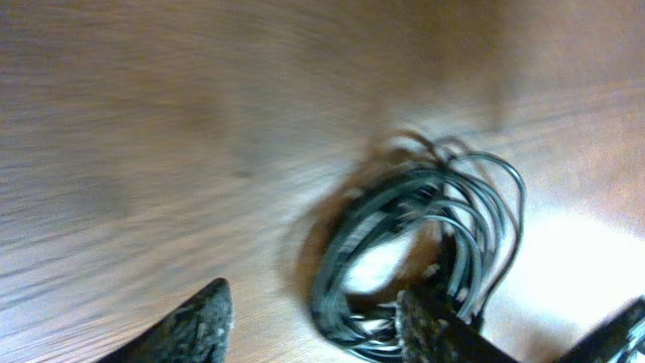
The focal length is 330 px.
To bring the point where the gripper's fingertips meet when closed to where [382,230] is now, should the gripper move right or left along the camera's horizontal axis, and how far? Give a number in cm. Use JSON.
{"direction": "right", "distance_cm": 2.9}

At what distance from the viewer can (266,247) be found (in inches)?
5.39

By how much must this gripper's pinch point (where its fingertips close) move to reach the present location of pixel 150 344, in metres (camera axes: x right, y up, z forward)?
(-0.031, 0.004, -0.036)

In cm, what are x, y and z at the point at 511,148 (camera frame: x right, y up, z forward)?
(11.3, 2.0, 19.4)

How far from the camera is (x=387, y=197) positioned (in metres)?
0.151

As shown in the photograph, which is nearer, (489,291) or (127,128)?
(127,128)

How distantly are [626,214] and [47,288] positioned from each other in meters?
0.454

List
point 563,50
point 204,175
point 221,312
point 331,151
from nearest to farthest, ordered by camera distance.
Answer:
1. point 221,312
2. point 204,175
3. point 331,151
4. point 563,50

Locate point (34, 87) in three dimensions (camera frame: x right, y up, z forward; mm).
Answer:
(-76, 25, 85)

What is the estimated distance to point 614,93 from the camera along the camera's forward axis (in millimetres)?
229

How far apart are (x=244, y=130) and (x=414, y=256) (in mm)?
124

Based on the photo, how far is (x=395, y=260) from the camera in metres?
0.180

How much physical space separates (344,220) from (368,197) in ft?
0.050

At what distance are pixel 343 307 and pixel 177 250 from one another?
8.7 cm

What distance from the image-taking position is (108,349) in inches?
4.72

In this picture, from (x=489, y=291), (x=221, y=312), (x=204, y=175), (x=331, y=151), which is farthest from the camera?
(x=489, y=291)

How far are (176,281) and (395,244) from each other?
108 mm

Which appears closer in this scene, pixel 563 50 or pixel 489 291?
pixel 563 50

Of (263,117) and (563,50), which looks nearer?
(263,117)

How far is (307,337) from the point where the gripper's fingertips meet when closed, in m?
0.087

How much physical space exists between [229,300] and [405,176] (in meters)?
0.099

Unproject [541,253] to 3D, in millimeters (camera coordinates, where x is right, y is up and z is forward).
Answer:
(180, -59, 266)

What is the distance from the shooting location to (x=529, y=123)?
19.4 centimetres

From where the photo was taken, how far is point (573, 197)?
25.8 cm

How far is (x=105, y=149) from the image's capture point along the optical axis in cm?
9.7

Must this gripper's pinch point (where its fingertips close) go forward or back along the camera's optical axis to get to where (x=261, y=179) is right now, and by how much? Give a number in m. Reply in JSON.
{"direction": "forward", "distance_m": 0.030}

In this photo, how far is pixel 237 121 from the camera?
0.370 ft
